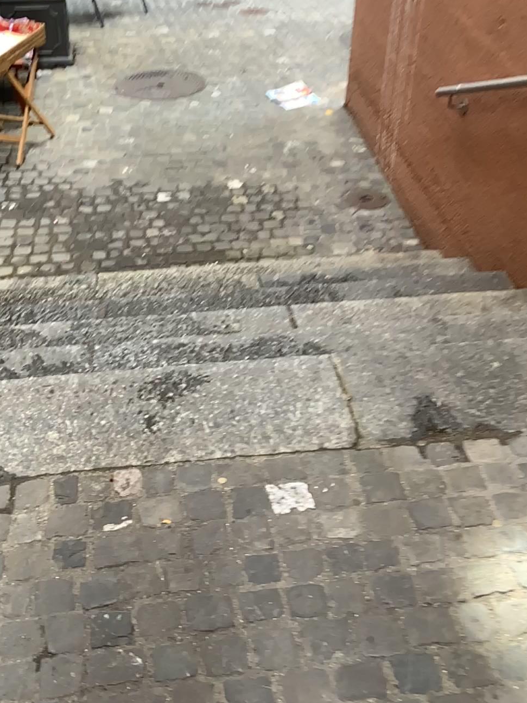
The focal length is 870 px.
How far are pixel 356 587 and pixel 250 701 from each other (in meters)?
0.35

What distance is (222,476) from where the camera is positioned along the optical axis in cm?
219

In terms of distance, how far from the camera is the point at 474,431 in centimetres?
234

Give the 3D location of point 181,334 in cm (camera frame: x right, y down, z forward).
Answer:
(-28, -6, 298)

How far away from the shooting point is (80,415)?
7.74 ft

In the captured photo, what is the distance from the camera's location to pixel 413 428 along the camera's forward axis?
235 cm

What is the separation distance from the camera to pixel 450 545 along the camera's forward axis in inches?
79.2

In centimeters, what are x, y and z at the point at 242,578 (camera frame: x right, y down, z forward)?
(-5, 49, 193)

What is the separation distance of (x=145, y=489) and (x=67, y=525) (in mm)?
210

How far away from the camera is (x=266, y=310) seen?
333 centimetres

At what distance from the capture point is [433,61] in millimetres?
4369

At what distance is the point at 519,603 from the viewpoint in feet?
6.21

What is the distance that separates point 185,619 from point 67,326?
5.51ft

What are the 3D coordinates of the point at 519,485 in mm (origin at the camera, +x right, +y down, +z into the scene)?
(621, 322, 2173)

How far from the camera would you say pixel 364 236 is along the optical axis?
4798mm

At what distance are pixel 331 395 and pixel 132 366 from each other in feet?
2.04
